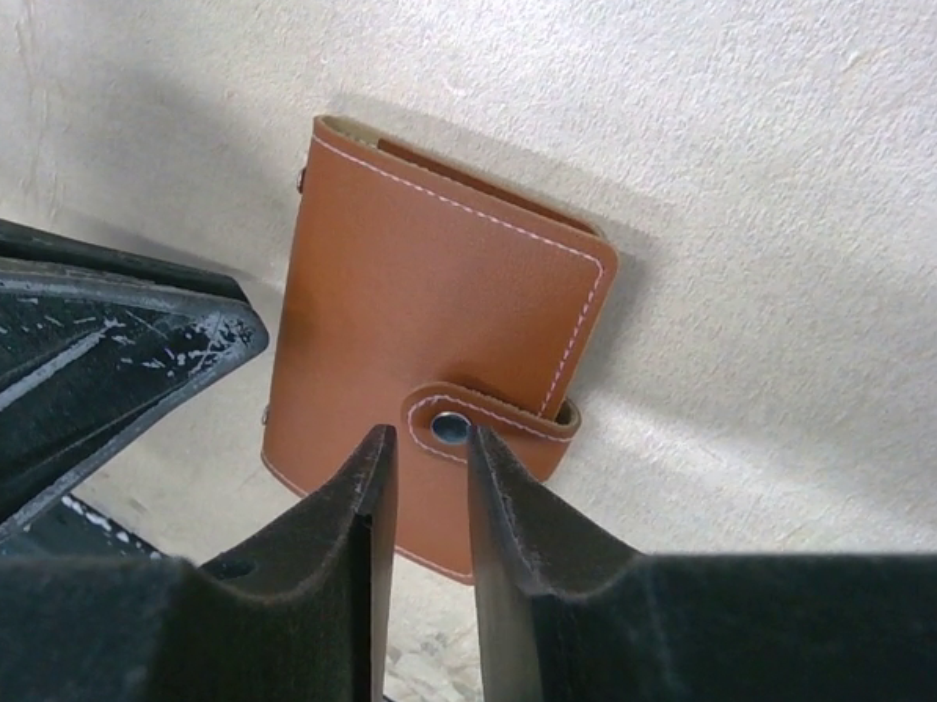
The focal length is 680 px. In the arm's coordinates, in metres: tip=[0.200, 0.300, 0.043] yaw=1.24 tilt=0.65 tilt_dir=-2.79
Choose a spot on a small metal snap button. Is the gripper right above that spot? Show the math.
Small metal snap button: at (451, 426)
Going straight down, the gripper lands at: (456, 412)
Offset right in the image ~ -0.002 m
Offset up in the image ~ -0.005 m
Image right, in the arm's axes = (cos(yaw), sin(yaw)) = (cos(1.24), sin(1.24)) = (0.325, 0.946)
Image up, in the arm's axes = (-sin(yaw), cos(yaw)) = (-0.946, 0.325)
Move = offset right * image right + offset up * image up = -0.002 * (0.325, 0.946) + (-0.005) * (-0.946, 0.325) = (0.004, -0.004) m
New position = tip + move = (0.200, 0.300) + (0.004, -0.004) = (0.204, 0.296) m
Distance to move = sqrt(0.004**2 + (-0.004)**2) = 0.006 m
Lined up (within 0.02 m)? 0.006 < 0.02, so yes
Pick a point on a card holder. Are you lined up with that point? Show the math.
Card holder: at (451, 278)
Going straight down, the gripper lands at: (456, 412)
Offset right in the image ~ -0.004 m
Offset up in the image ~ 0.030 m
Image right, in the arm's axes = (cos(yaw), sin(yaw)) = (cos(1.24), sin(1.24)) = (0.325, 0.946)
Image up, in the arm's axes = (-sin(yaw), cos(yaw)) = (-0.946, 0.325)
Move = offset right * image right + offset up * image up = -0.004 * (0.325, 0.946) + 0.030 * (-0.946, 0.325) = (-0.030, 0.006) m
New position = tip + move = (0.200, 0.300) + (-0.030, 0.006) = (0.170, 0.306) m
Distance to move = sqrt((-0.030)**2 + 0.006**2) = 0.031 m
Lined up (within 0.02 m)? 0.031 >= 0.02, so no
